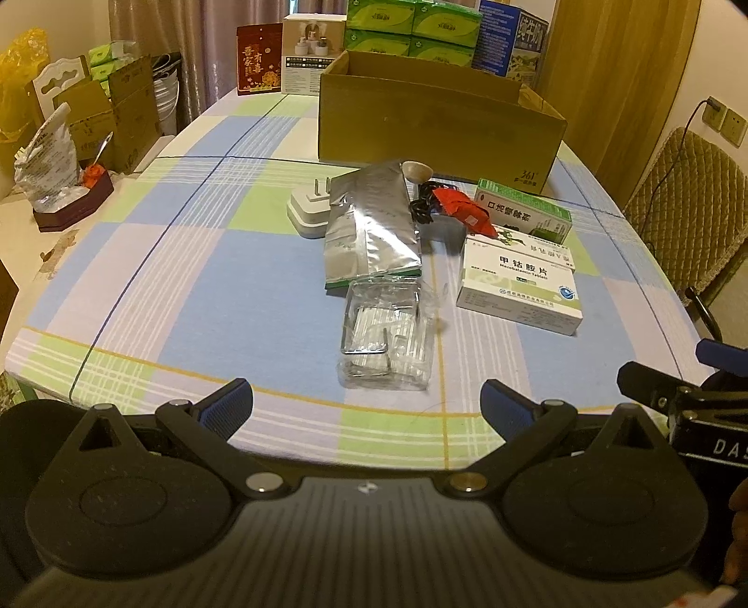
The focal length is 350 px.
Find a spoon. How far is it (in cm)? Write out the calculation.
Location: (416, 171)
Edge pixels: (400, 166), (430, 178)
Span in pixels = √((430 − 400)² + (178 − 166)²) = 32 px
Actual span ≈ 3.4 cm
Distance from the camera = focal length × actual span ÷ span in pixels = 350 × 3.4 ÷ 32 = 37.2 cm
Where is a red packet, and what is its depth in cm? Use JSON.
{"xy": [462, 210], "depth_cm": 31.7}
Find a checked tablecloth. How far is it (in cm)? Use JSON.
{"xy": [187, 281], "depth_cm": 29.1}
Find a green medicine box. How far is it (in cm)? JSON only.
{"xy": [526, 213], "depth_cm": 34.7}
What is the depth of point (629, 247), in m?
0.422
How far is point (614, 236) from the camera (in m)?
0.435
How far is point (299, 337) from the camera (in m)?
0.265
